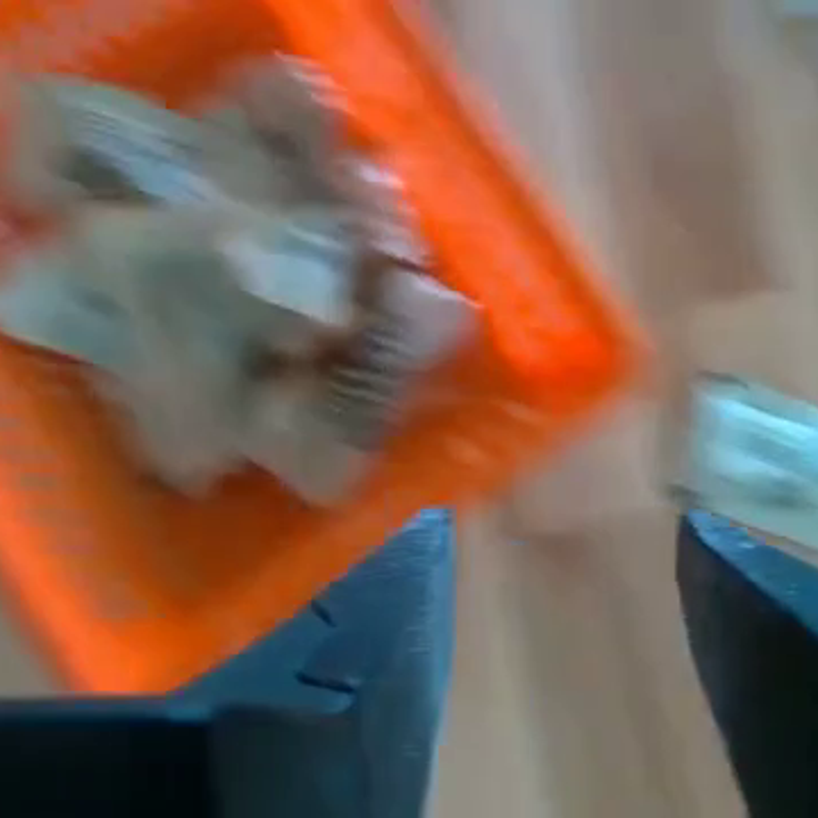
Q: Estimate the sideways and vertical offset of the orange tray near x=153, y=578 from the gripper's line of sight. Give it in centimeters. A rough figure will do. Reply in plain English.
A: Getting the TCP in line with the orange tray takes 8 cm left and 3 cm down.
